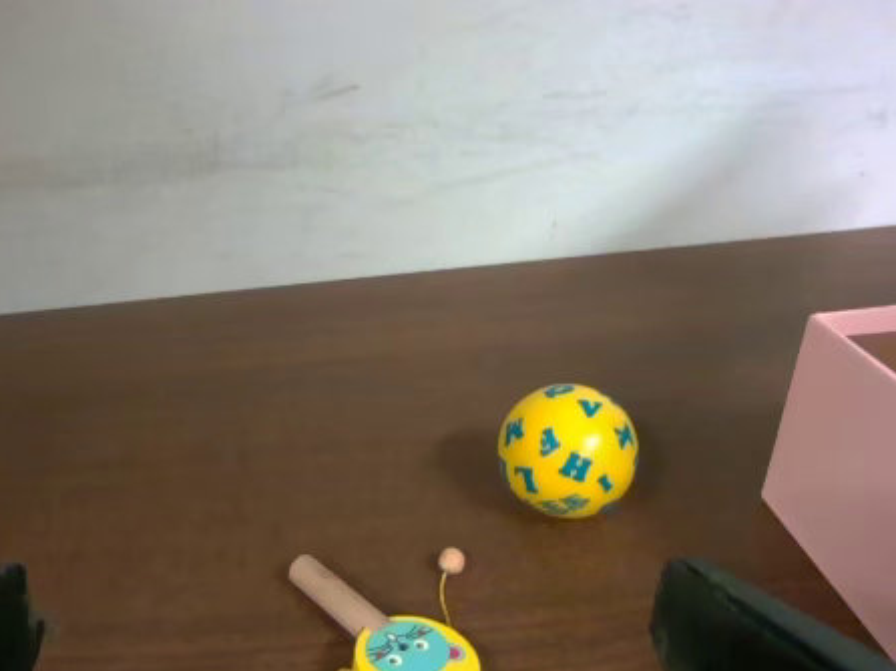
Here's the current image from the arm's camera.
> I need to center on the yellow ball at (565, 442). Shift left or right?
a: left
b: right
b
> Forward distance along the tool axis, fingertips to the yellow ball at (565, 442)?
a: 19.5 centimeters
b: 13.1 centimeters
c: 29.0 centimeters
a
